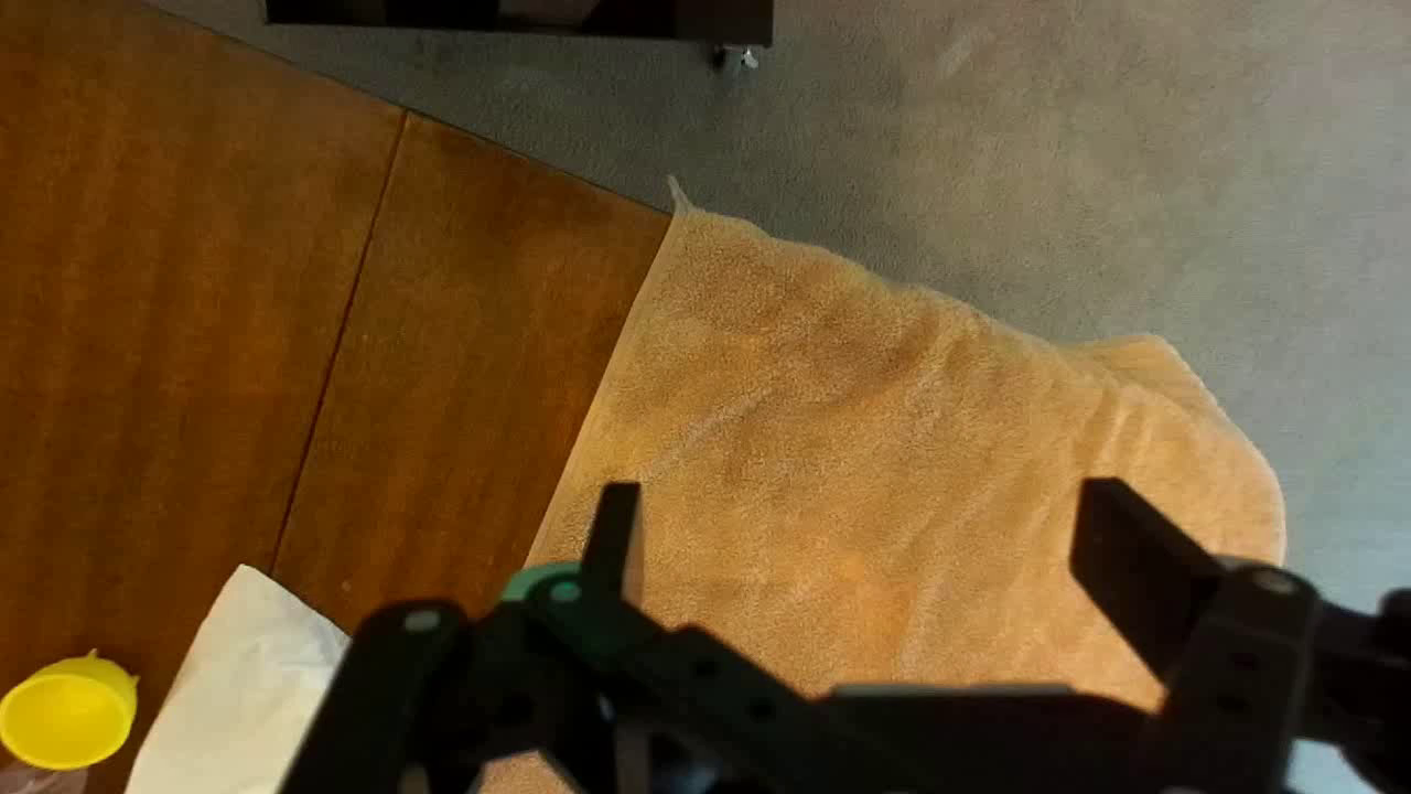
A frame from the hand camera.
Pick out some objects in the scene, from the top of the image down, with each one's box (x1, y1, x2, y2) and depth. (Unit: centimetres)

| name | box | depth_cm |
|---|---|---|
| orange towel | [529, 195, 1284, 707] | 53.7 |
| white paper napkin | [126, 566, 348, 794] | 47.4 |
| yellow plastic cup | [0, 651, 137, 771] | 43.9 |

